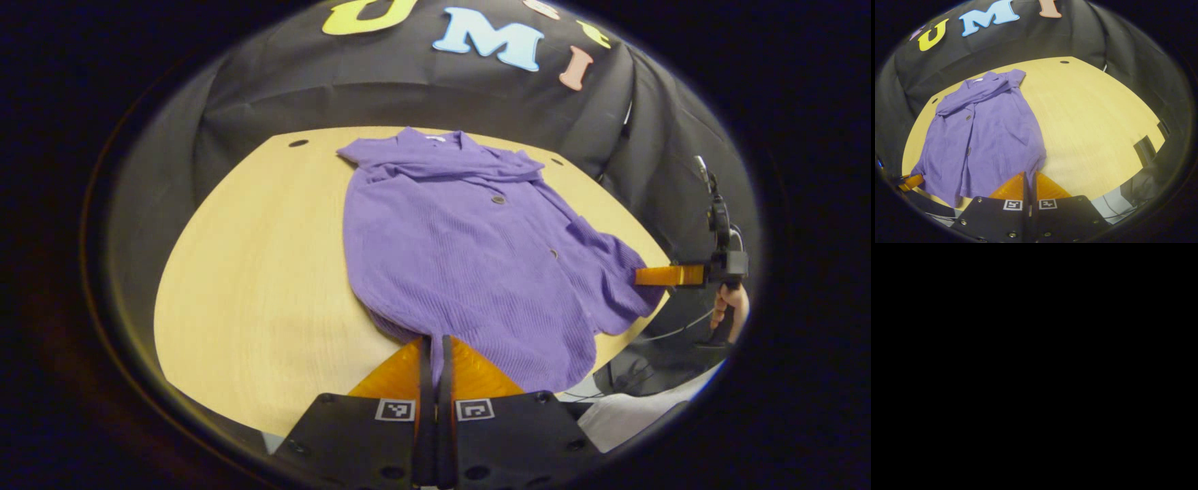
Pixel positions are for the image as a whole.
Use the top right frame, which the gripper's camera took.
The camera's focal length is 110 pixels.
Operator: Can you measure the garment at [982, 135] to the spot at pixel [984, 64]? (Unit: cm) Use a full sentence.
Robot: A straight line from the garment at [982, 135] to the spot at pixel [984, 64] would be 57.6 cm long.
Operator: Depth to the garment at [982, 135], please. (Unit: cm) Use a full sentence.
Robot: The distance between the lens and the garment at [982, 135] is 23.2 cm.
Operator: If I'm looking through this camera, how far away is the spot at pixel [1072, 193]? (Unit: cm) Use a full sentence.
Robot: From the lens, the spot at pixel [1072, 193] is about 14.3 cm away.
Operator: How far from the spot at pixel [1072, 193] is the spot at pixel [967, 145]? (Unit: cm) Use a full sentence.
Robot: The real-world distance between the spot at pixel [967, 145] and the spot at pixel [1072, 193] is approximately 25.4 cm.
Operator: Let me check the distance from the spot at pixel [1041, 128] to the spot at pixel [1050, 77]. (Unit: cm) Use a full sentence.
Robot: The distance separating the spot at pixel [1041, 128] and the spot at pixel [1050, 77] is roughly 27.1 cm.
